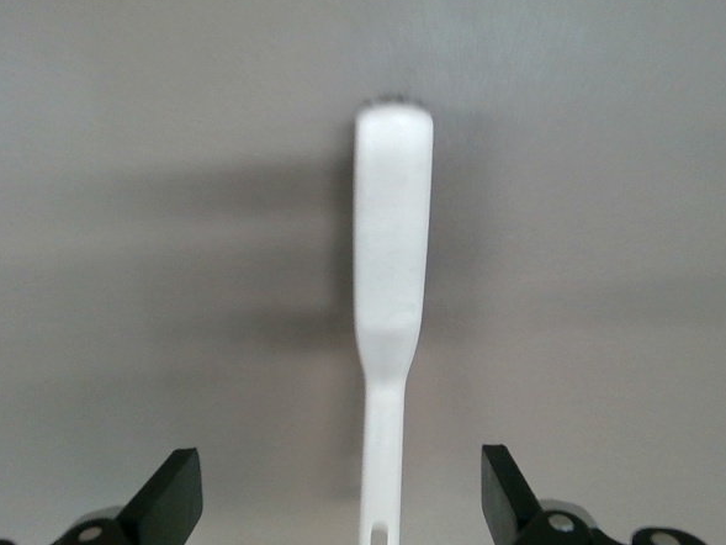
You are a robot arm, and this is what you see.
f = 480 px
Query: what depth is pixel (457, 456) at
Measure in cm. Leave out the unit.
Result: 34.7
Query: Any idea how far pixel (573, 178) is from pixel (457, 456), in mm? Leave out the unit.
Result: 211
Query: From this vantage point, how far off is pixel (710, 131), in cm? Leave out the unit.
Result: 26.5
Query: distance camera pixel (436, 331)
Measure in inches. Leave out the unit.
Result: 12.4
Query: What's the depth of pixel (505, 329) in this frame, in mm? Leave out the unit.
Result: 312
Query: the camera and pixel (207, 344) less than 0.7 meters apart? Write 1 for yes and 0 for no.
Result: 1
